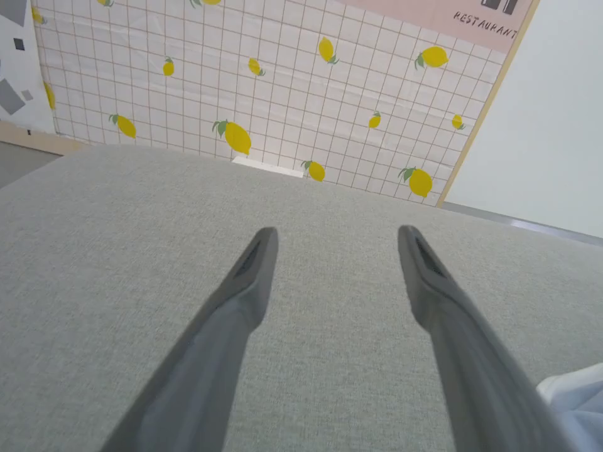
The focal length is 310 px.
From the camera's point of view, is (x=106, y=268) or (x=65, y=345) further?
(x=106, y=268)

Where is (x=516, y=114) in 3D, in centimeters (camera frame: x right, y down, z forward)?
(74.7, -38.8, 98.2)

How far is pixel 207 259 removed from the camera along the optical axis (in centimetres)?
27.8

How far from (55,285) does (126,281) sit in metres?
0.048

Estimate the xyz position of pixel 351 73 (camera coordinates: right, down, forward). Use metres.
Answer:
(0.136, -0.416, 0.810)

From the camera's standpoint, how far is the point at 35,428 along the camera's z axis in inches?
6.53

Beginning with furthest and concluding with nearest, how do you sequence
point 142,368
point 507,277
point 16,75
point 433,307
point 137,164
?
point 16,75
point 137,164
point 507,277
point 142,368
point 433,307

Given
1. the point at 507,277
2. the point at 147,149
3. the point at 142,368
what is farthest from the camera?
the point at 147,149

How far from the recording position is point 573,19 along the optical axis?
814mm

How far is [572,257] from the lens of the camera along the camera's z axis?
41.2 centimetres

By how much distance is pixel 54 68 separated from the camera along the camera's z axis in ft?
2.926

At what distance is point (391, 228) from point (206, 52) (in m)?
0.746

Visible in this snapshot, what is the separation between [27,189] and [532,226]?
150.2 centimetres

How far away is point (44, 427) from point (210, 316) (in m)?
0.171

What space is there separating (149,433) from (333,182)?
0.968 meters

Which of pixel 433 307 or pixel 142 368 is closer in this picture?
pixel 433 307

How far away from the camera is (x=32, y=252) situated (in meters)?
0.260

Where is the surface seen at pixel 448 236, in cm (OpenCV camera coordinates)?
(19.2, 1.4, 38.4)

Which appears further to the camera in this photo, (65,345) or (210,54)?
(210,54)

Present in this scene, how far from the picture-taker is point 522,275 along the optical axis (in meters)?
0.339

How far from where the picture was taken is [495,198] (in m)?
1.163

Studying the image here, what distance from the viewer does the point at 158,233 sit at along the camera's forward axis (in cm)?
29.7

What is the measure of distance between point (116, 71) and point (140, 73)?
0.070 meters
